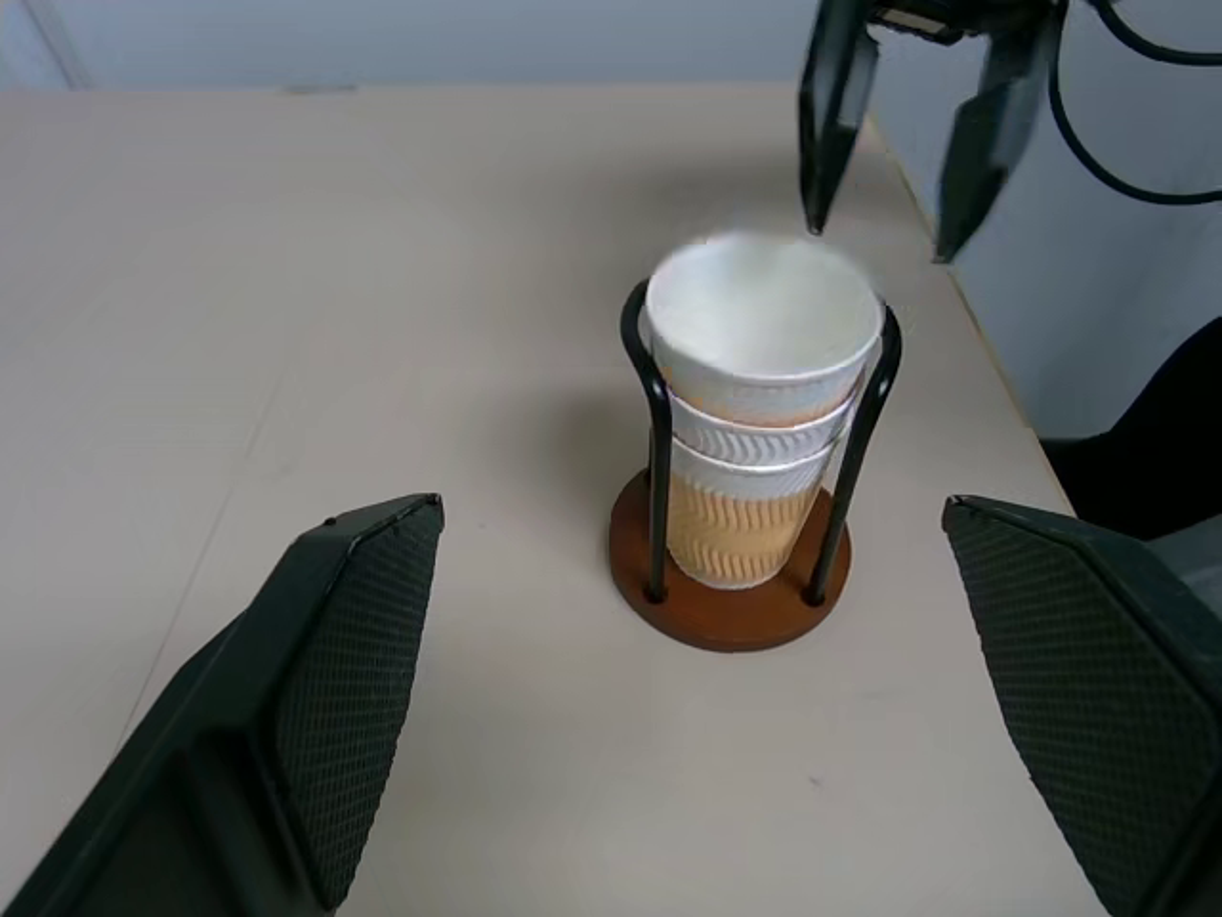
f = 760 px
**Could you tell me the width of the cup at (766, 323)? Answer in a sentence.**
The physical width of the cup at (766, 323) comes out to 6.7 cm.

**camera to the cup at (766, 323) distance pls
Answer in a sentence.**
The estimated depth of the cup at (766, 323) from the camera is 22.8 cm.

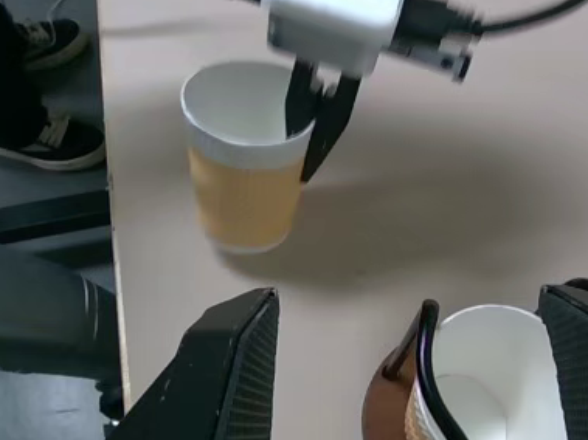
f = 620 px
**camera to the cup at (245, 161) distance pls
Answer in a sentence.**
The estimated depth of the cup at (245, 161) from the camera is 28.3 cm.

